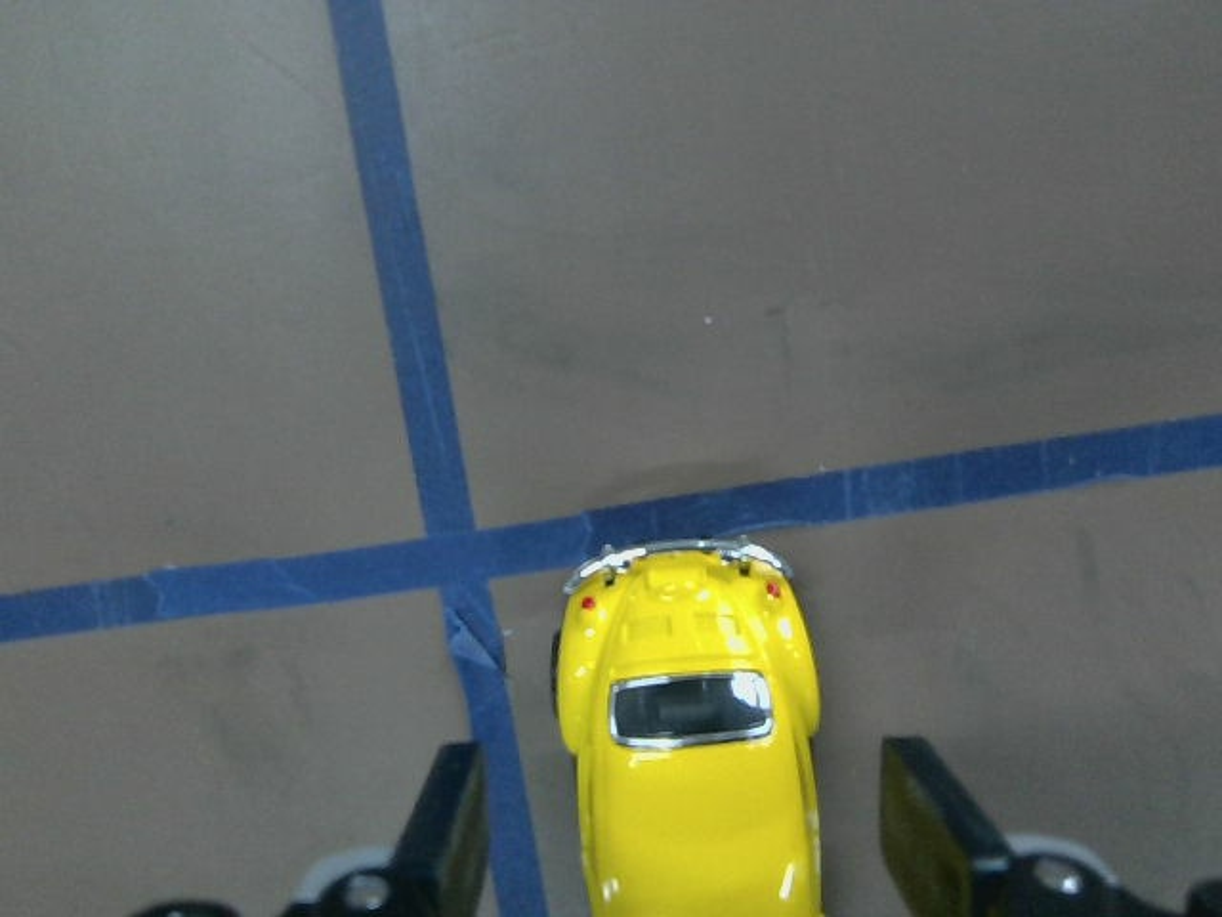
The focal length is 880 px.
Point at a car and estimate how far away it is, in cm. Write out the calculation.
Location: (684, 682)
Opposite edges: (560, 729), (816, 727)
Apparent size = sqrt((816 - 560)^2 + (729 - 727)^2) = 256 px
Physical size ≈ 4.5 cm
Depth = focal length * physical size / apparent size = 880 * 4.5 / 256 = 15.5 cm
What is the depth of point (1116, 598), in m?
0.169
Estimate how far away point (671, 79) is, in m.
0.162
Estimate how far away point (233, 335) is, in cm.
17.2
